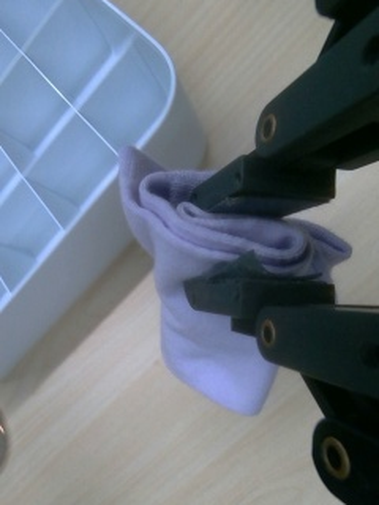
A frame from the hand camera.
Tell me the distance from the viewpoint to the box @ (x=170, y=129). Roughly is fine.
about 0.20 meters
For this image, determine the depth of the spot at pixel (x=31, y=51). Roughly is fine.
about 0.27 meters
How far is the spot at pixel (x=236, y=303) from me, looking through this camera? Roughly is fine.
about 0.07 meters
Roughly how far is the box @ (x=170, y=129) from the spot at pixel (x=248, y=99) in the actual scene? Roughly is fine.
about 0.10 meters
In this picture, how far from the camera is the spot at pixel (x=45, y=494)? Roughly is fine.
about 0.27 meters
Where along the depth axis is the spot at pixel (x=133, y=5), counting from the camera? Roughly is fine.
about 0.32 meters
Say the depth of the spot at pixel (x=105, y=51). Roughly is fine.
about 0.31 meters
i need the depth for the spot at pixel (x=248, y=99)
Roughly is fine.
about 0.27 meters
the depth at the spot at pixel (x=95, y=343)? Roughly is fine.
about 0.27 meters
